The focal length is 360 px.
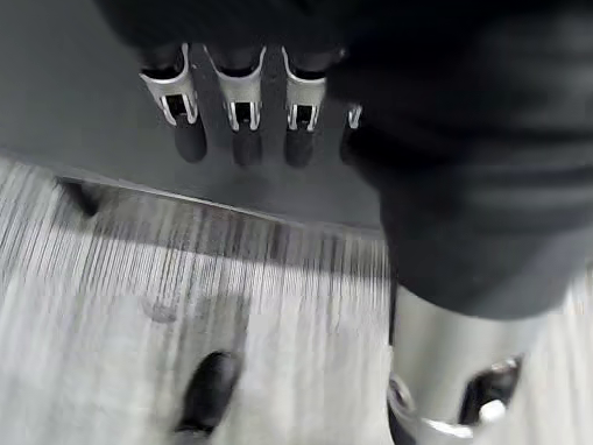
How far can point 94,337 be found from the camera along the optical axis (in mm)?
569

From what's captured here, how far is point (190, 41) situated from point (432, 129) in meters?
0.05

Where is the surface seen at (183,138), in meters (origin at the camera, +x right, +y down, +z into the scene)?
(-0.051, -0.038, 0.167)

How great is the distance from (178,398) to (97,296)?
21.2cm

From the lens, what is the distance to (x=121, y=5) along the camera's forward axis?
0.07 meters

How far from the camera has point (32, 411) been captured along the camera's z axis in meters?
0.52

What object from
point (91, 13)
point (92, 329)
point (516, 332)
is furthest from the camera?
point (92, 329)

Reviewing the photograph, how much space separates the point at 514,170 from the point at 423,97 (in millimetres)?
21

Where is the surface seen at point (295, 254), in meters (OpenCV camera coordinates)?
(-0.003, 0.061, 0.685)

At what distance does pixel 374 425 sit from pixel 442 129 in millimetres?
679

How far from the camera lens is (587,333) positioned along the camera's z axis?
79.0 cm

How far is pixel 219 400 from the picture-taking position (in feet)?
1.86

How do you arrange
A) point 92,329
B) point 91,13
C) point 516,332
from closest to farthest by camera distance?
point 516,332, point 91,13, point 92,329

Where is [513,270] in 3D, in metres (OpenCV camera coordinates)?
(0.050, 0.011, 0.085)

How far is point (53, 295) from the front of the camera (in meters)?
0.57

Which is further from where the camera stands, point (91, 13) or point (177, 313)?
point (177, 313)

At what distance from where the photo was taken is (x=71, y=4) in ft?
0.72

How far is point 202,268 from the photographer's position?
0.64 metres

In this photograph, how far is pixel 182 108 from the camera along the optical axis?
0.15m

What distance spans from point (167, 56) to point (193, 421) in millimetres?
581

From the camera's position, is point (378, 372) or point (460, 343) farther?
point (378, 372)

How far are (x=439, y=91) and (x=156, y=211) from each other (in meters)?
0.65

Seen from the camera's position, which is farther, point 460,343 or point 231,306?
point 231,306
